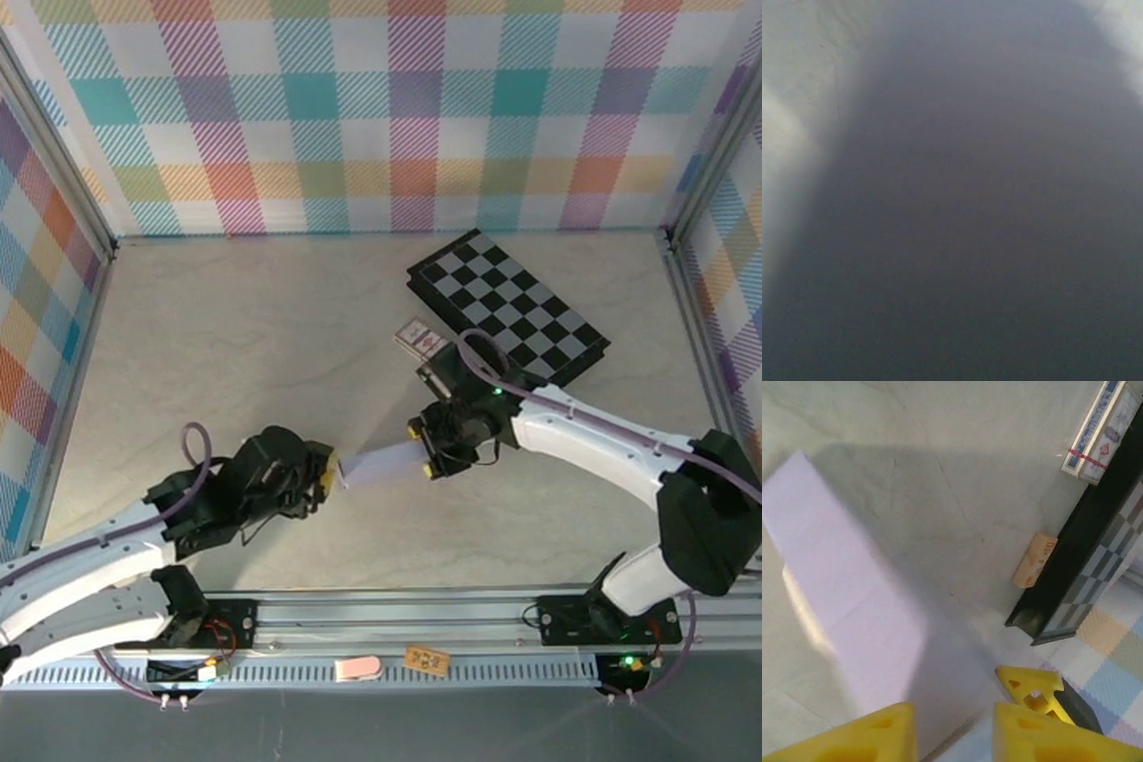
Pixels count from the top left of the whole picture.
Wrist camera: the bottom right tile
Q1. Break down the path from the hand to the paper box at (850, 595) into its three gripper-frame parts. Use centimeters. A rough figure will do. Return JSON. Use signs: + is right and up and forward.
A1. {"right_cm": -3, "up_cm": 1, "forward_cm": 4}

